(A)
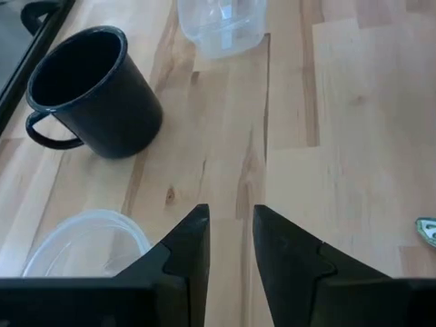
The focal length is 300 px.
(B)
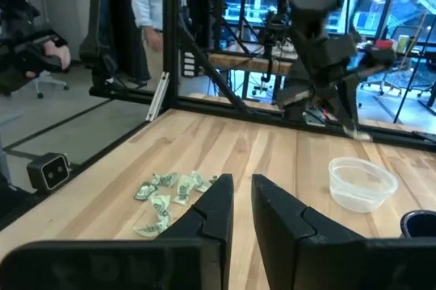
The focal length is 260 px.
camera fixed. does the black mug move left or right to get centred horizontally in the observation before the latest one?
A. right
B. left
A
